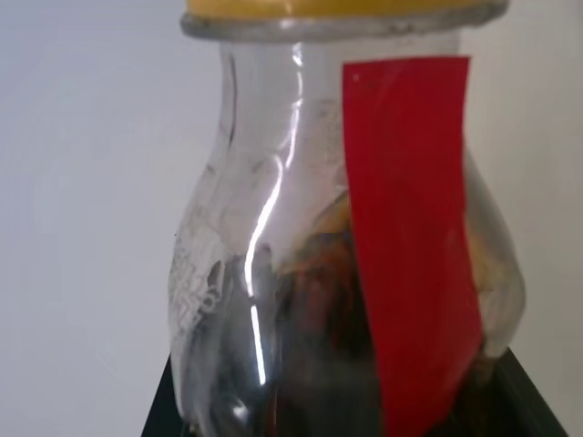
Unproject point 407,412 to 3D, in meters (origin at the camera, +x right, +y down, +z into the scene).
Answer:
(0.019, 0.031, 0.059)

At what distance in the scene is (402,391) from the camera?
6.1 cm

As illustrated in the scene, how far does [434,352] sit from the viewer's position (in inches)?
2.91

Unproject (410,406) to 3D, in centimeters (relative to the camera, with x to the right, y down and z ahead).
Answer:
(2.0, 3.0, 6.0)

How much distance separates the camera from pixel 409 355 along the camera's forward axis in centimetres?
7.3

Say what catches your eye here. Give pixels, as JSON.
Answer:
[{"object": "yellow cap", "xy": [337, 12]}, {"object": "drink", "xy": [318, 365]}, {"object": "red label strip", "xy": [410, 236]}]

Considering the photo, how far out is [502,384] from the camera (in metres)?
0.06

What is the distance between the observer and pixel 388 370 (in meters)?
0.07

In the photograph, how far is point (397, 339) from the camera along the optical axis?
8.3 centimetres

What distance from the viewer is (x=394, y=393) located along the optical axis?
61mm

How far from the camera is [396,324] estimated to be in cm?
9.3
